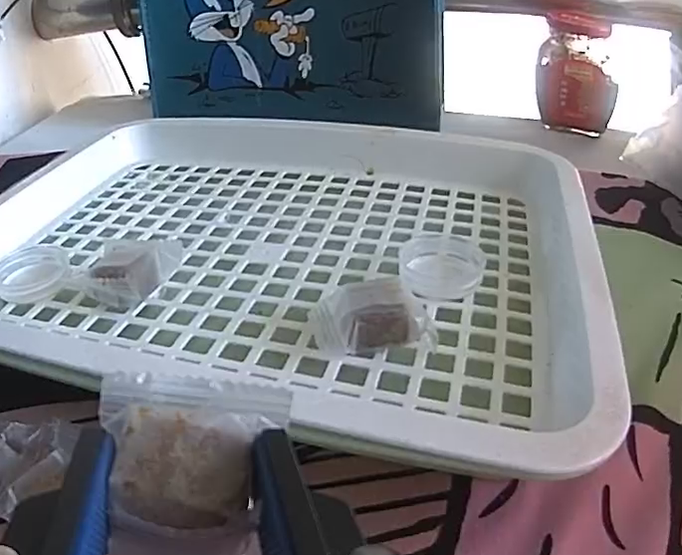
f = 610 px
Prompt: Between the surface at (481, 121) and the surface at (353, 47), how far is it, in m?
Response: My estimate is 0.141m.

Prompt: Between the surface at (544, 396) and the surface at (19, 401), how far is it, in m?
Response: My estimate is 0.207m.

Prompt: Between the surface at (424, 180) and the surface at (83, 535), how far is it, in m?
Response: My estimate is 0.328m.

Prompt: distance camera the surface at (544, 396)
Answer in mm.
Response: It's 218mm away.

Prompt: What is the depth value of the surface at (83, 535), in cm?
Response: I'd say 7.7cm.

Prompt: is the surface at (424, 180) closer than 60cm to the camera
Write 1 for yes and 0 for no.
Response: 1

